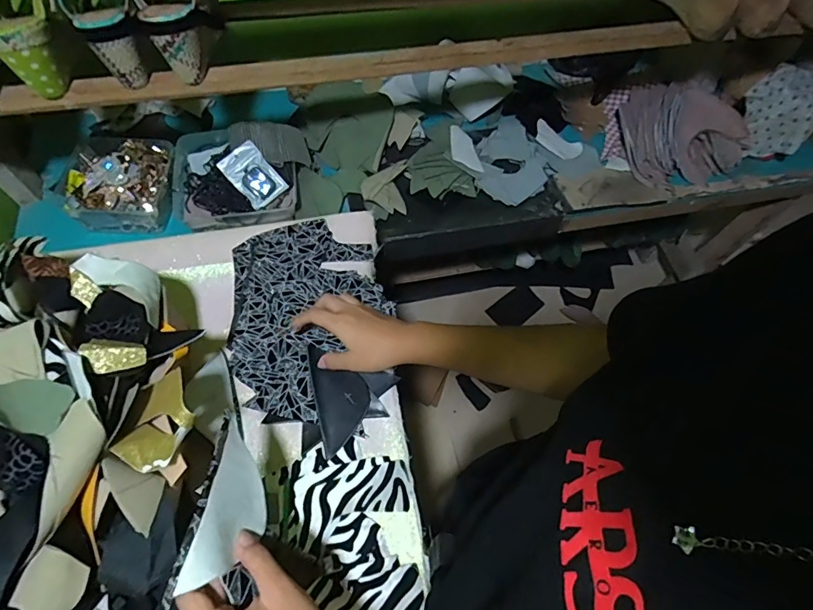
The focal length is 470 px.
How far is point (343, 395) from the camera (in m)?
0.557
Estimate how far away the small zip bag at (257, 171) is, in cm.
78.1
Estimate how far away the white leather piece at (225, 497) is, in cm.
37.8
